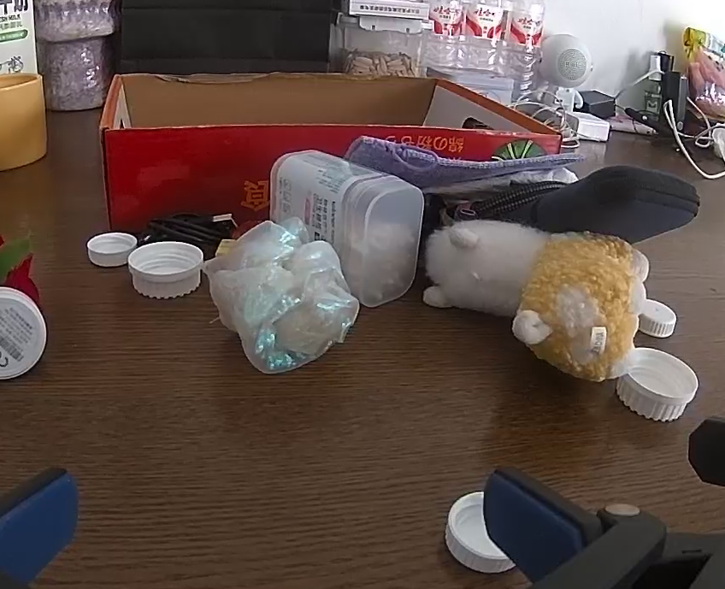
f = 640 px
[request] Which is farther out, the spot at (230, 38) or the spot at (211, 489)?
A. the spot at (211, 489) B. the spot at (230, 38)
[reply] B
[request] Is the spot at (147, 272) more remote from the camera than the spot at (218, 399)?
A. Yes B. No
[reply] A
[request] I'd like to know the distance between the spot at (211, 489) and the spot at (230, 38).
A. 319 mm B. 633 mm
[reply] B
